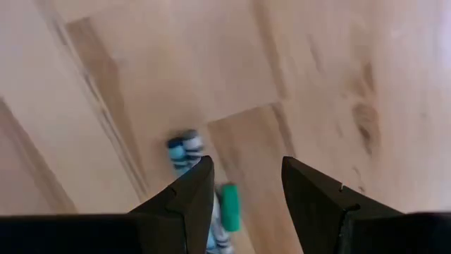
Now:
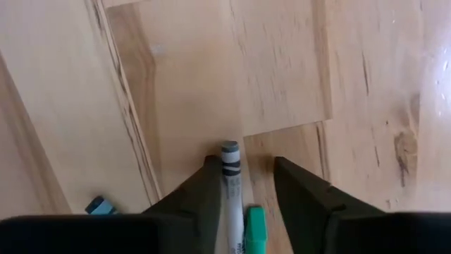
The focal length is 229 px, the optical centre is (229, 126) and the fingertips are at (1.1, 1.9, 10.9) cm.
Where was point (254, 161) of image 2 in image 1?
[221, 144]
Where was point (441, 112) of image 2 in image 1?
[397, 78]
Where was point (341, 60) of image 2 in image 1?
[288, 42]
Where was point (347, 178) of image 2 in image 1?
[310, 151]
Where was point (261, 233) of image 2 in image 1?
[235, 207]
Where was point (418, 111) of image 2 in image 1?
[372, 80]
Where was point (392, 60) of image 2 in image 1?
[339, 35]
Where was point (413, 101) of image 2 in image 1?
[366, 72]
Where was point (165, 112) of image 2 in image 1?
[134, 110]
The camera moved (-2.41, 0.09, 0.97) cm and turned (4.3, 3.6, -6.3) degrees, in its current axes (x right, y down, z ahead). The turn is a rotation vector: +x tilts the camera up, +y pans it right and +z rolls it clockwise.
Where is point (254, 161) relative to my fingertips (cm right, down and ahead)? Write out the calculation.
Same point in image 1: (221, 144)
Lens distortion: small
Corrected for the turn = (221, 144) rotated by (-4.3, -3.6, 6.3) degrees = (204, 160)
Disparity in x = 204 - 254 = -50 px
Pixels from centre = 204 - 229 = -25 px
Depth = (focal length * move right - pixels from centre * move ahead) / disparity = (229 * (-2.41) - (-25) * 0.97) / (-50) = (-551.89 - (-24.25)) / (-50) = -527.64 / (-50) = 10.6 cm
Right of the camera = (x - centre x) * depth / focal length = (254 - 229) * 10.6 / 229 = 1.2 cm
Down from the camera = (y - centre y) * depth / focal length = (161 - 126) * 10.6 / 229 = 1.6 cm
Offset = (right, down, depth) - fingertips = (1.2, 1.6, 10.6) - (1.1, 1.9, 10.9) = (0.1, -0.3, -0.3) cm
Between the fingers? yes
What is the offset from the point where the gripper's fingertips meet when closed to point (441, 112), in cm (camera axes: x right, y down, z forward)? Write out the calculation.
Same point in image 1: (397, 78)
Lens distortion: small
Corrected for the turn = (397, 78) rotated by (-4.3, -3.6, 6.3) degrees = (377, 114)
Disparity in x = 377 - 441 = -64 px
Pixels from centre = 377 - 229 = 148 px
Depth = (focal length * move right - pixels from centre * move ahead) / disparity = (229 * (-2.41) - 148 * 0.97) / (-64) = (-551.89 - 143.56) / (-64) = -695.45 / (-64) = 10.9 cm
Right of the camera = (x - centre x) * depth / focal length = (441 - 229) * 10.9 / 229 = 10.1 cm
Down from the camera = (y - centre y) * depth / focal length = (112 - 126) * 10.9 / 229 = -0.7 cm
Offset = (right, down, depth) - fingertips = (10.1, -0.7, 10.9) - (1.1, 1.9, 10.9) = (9.0, -2.6, 0.0) cm
Between the fingers? no
